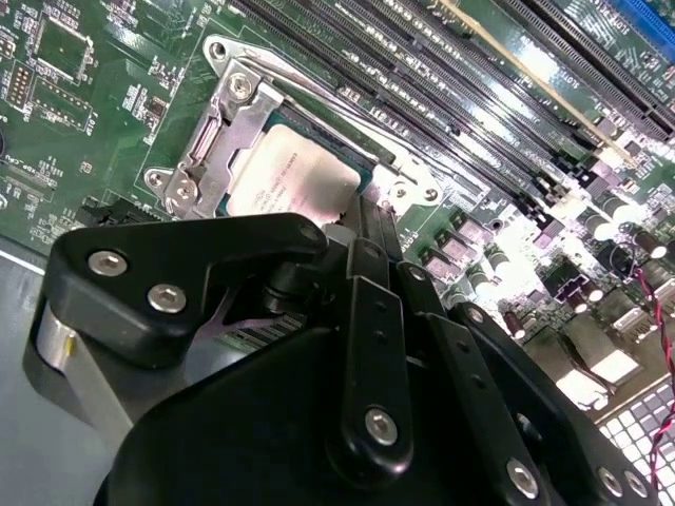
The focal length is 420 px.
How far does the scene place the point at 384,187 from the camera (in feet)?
0.515

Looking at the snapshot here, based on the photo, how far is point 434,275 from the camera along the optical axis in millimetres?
181

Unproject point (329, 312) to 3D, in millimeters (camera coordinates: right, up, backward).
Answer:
(-2, -15, -99)

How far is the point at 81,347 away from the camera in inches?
2.79

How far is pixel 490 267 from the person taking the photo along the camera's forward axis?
0.604 feet

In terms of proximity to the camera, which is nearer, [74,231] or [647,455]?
[74,231]

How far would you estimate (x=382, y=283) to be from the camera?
0.357 feet

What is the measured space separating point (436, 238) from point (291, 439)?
13.0 cm

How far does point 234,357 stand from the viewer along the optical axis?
208 millimetres

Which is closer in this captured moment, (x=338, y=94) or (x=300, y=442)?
(x=300, y=442)

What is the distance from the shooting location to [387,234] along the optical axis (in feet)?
0.464

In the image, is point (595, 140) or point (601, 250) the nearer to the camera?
point (595, 140)

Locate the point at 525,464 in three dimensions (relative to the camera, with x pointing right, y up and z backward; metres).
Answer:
(0.031, -0.036, -0.068)

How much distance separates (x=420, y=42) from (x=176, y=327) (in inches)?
4.72

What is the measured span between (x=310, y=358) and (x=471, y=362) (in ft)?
0.114

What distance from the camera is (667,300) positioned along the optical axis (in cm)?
17.5

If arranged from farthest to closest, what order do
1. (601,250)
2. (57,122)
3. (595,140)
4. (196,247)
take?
(601,250)
(57,122)
(595,140)
(196,247)

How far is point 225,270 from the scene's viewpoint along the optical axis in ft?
0.298

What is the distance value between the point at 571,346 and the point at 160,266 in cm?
18.6

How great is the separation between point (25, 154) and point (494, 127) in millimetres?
181

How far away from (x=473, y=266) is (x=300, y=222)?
0.334 ft

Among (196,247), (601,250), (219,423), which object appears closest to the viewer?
(219,423)

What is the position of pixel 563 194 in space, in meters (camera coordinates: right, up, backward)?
(0.083, 0.020, -0.152)
